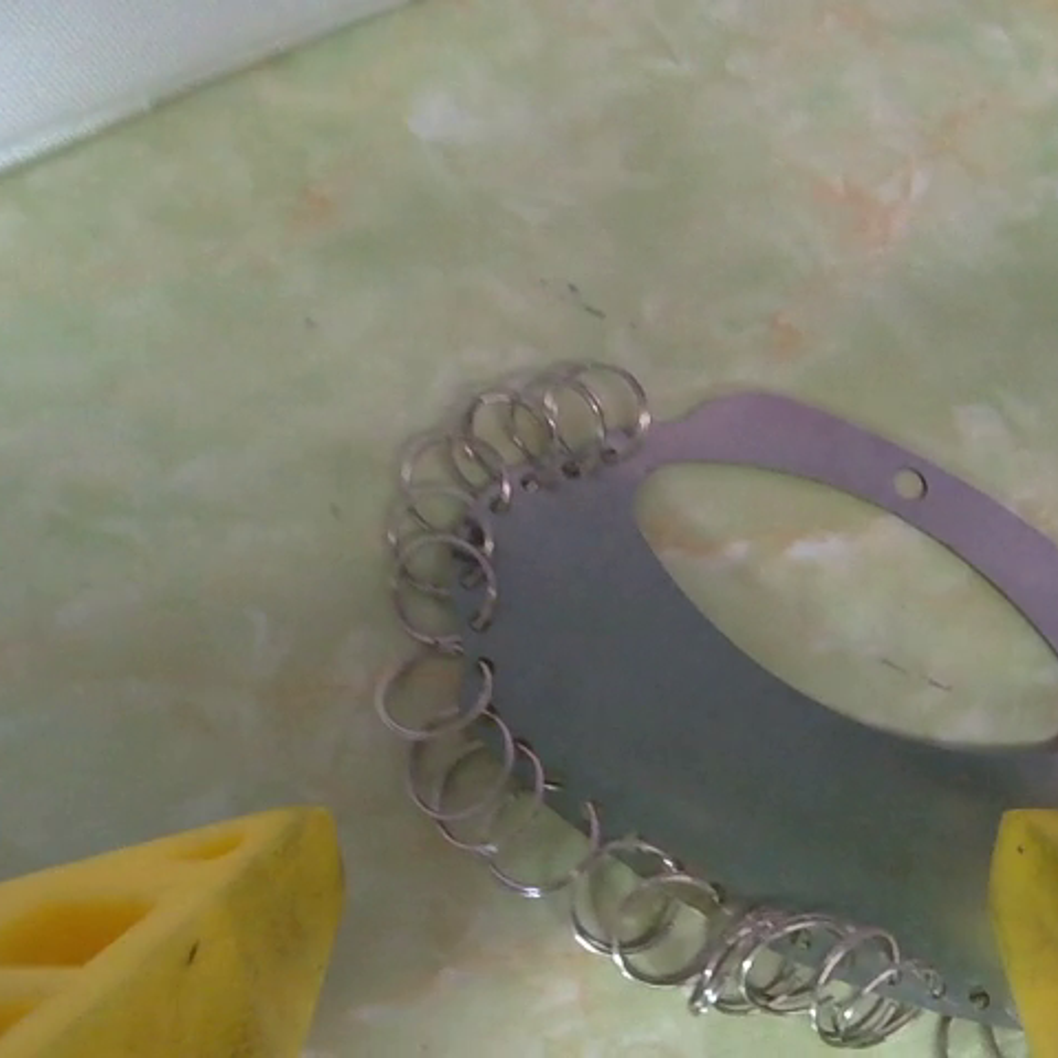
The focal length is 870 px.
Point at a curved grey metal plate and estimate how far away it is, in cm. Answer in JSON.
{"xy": [810, 810], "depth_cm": 18.6}
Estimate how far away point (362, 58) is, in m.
0.231
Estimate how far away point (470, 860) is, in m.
0.172
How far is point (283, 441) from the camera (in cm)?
19.3
